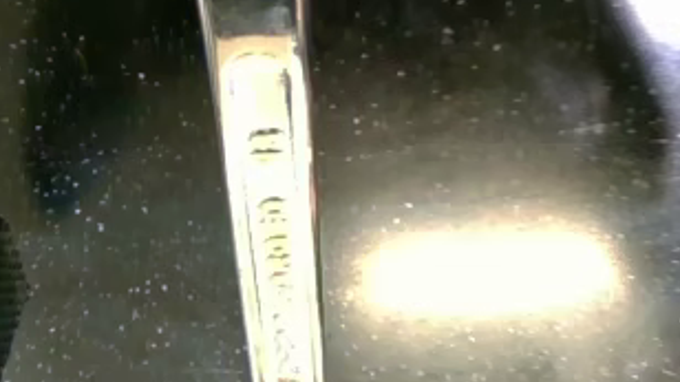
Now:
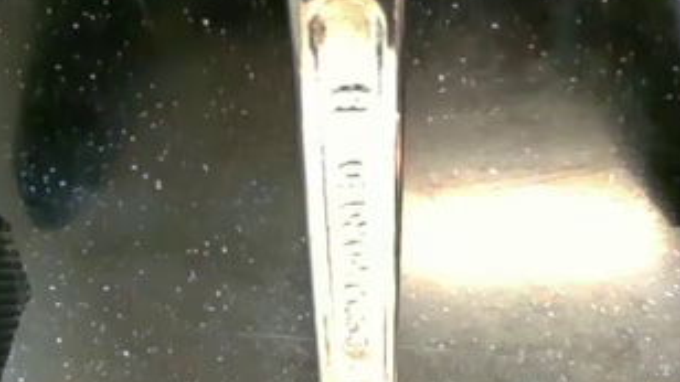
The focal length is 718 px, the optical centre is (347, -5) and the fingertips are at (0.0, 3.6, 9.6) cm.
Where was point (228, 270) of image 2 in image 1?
[168, 308]
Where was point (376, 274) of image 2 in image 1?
[301, 305]
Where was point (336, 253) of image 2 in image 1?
[263, 285]
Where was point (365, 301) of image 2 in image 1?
[293, 330]
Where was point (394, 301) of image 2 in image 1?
[319, 331]
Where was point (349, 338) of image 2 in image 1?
[281, 368]
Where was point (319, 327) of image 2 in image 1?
[252, 359]
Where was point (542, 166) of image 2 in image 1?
[452, 200]
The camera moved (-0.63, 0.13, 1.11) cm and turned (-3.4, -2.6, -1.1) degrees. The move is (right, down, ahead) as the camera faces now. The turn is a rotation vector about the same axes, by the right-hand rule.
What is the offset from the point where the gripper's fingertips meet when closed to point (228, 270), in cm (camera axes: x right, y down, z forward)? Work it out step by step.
Same point in image 1: (168, 308)
Lens distortion: small
With the camera's turn undone = (168, 308) rotated by (3.4, 2.6, 1.1) degrees = (201, 253)
Parallax in x = 201 − 228 = -27 px
Pixels from centre = 201 − 347 = -146 px
Depth = (focal length × move right − pixels from centre × move ahead) ÷ parallax = (718 × (-0.63) − (-146) × 1.11) ÷ (-27) = (-452.34 − (-162.06)) ÷ (-27) = -290.28 ÷ (-27) = 10.8 cm
Right of the camera = (x − centre x) × depth ÷ focal length = (228 − 347) × 10.8 ÷ 718 = -1.8 cm
Down from the camera = (y − centre y) × depth ÷ focal length = (270 − (-5)) × 10.8 ÷ 718 = 4.1 cm
From the fingertips = (right, down, depth) − fingertips = (-1.8, 4.1, 10.8) − (0.0, 3.6, 9.6) = (-1.8, 0.5, 1.2) cm
Between the fingers? maybe
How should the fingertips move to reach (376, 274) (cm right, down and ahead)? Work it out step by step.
Same point in image 1: (301, 305)
Lens distortion: small
With the camera's turn undone = (301, 305) rotated by (3.4, 2.6, 1.1) degrees = (329, 254)
Parallax in x = 329 − 376 = -47 px
Pixels from centre = 329 − 347 = -18 px
Depth = (focal length × move right − pixels from centre × move ahead) ÷ parallax = (718 × (-0.63) − (-18) × 1.11) ÷ (-47) = (-452.34 − (-19.98)) ÷ (-47) = -432.36 ÷ (-47) = 9.2 cm
Right of the camera = (x − centre x) × depth ÷ focal length = (376 − 347) × 9.2 ÷ 718 = 0.4 cm
Down from the camera = (y − centre y) × depth ÷ focal length = (274 − (-5)) × 9.2 ÷ 718 = 3.6 cm
From the fingertips = (right, down, depth) − fingertips = (0.4, 3.6, 9.2) − (0.0, 3.6, 9.6) = (0.4, 0.0, -0.4) cm
Between the fingers? yes
